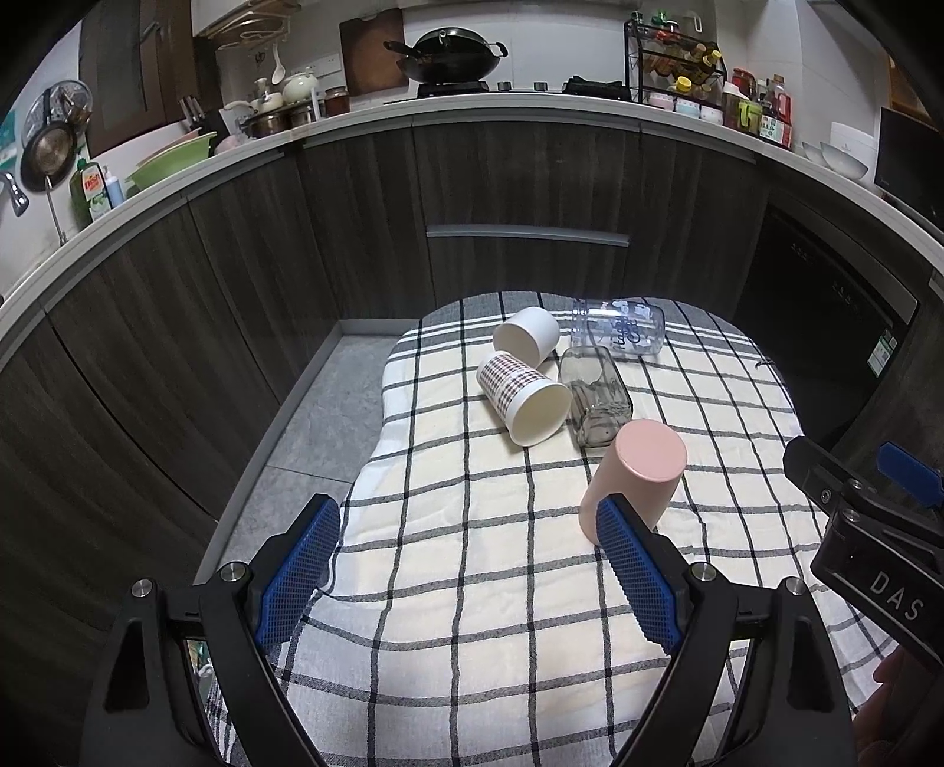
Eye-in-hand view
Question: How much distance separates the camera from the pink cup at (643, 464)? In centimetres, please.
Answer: 23 centimetres

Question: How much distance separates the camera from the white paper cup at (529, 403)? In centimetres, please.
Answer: 33 centimetres

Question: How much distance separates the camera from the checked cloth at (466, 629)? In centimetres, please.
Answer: 25 centimetres

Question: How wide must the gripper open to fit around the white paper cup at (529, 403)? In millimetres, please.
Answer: 60 millimetres

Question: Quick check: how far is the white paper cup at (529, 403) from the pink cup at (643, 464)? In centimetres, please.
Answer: 13 centimetres

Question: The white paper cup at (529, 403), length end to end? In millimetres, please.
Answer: 104 millimetres

